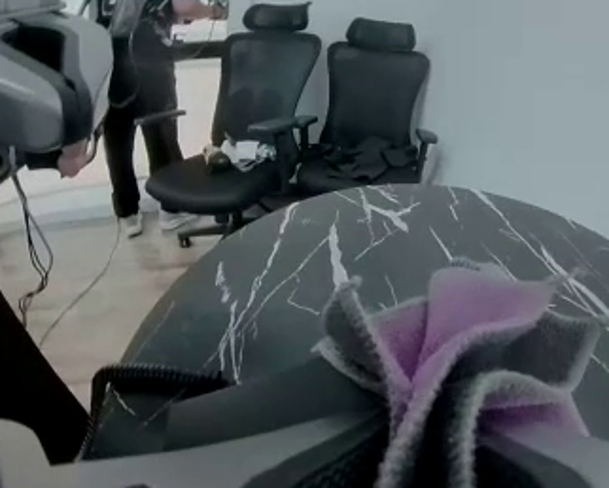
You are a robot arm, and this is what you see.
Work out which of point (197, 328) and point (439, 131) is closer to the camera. Point (197, 328)
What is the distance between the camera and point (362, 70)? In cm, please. 134.3 cm
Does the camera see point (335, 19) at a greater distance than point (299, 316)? Yes
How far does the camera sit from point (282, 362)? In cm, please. 23.9 cm
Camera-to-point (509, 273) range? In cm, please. 29.7 cm
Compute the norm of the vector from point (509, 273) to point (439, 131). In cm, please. 116.4 cm
